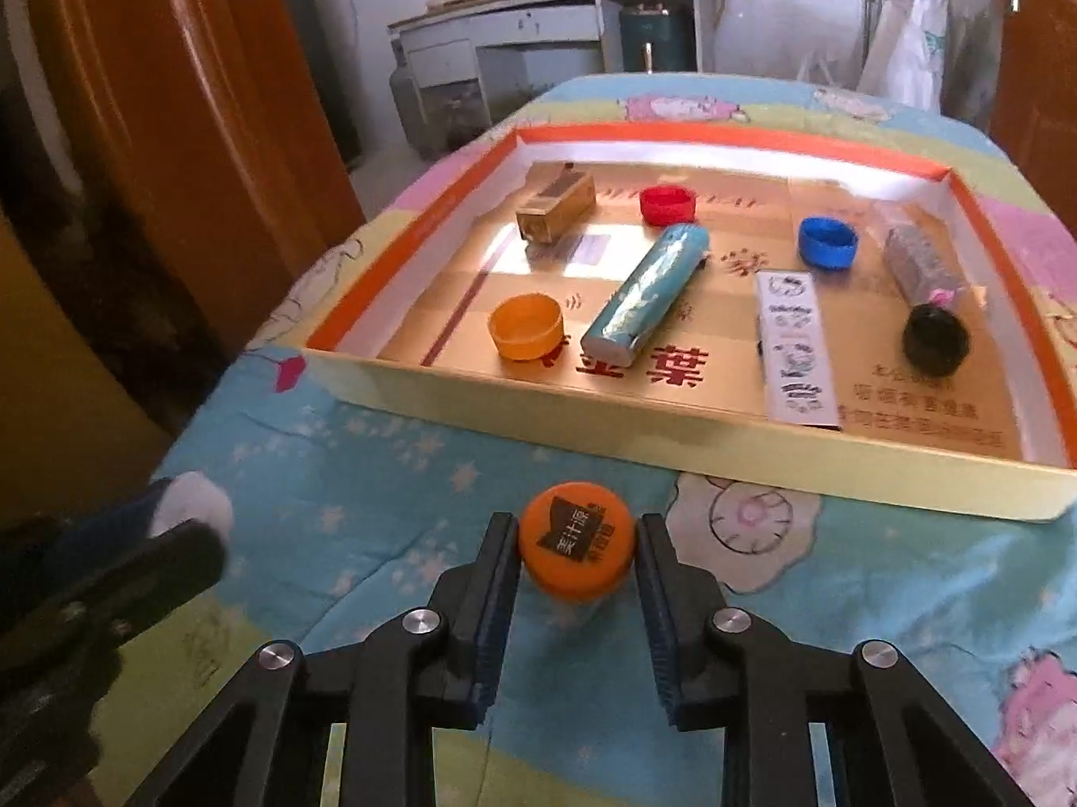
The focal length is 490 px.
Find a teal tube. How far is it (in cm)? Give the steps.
Location: (646, 295)
Endpoints: (627, 279), (670, 310)
Apparent size = sqrt((670 - 627)**2 + (310 - 279)**2) = 53 px
Real size ~ 2.2 cm
Distance = focal length * real size / apparent size = 490 * 2.2 / 53 = 20.3 cm
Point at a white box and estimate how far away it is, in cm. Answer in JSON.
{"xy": [795, 350], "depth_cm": 16.2}
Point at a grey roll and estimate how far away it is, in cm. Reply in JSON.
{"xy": [920, 263], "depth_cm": 17.1}
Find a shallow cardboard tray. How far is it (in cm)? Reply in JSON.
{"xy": [718, 449], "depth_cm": 13.9}
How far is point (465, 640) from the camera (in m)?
0.075
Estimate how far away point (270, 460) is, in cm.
18.1
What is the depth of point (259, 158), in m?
0.222
